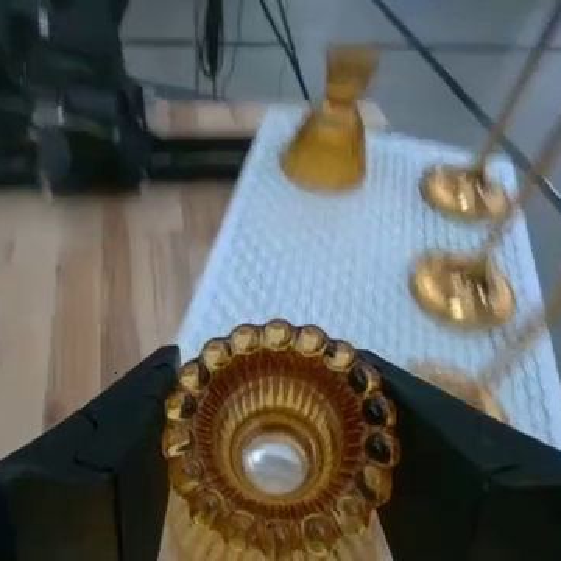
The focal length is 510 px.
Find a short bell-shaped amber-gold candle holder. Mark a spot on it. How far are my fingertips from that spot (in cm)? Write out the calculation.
Where the fingertips would meet: at (265, 369), depth ≈ 10.9 cm
Short bell-shaped amber-gold candle holder: at (275, 441), depth ≈ 8.4 cm
Forward = object depth - fingertip depth = 8.4 - 10.9 = -2.5 cm
Right of the fingertips ≈ -0.1 cm
Down from the fingertips ≈ 0.8 cm
Straight-line distance = √(forward² + right² + down²) = √((-2.5)² + (-0.1)² + 0.8²) = 2.6 cm
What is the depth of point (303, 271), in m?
0.330
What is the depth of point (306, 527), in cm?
7.6
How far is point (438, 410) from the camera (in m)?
0.074
